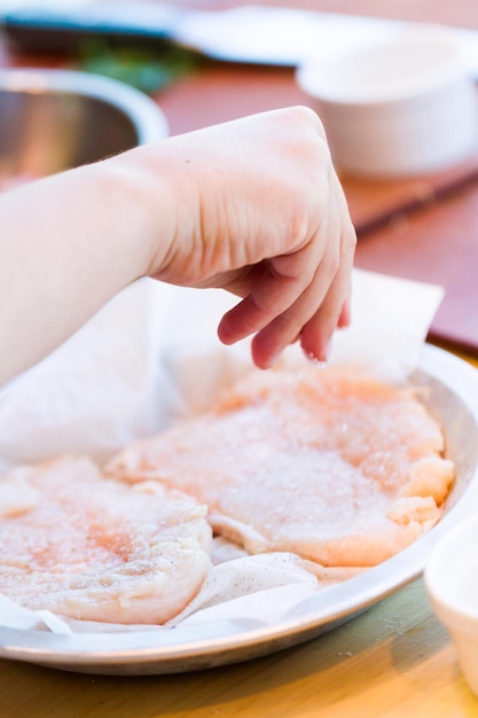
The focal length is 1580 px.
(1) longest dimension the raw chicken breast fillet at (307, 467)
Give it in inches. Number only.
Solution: 5.9
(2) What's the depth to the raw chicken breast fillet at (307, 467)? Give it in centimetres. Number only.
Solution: 70.6
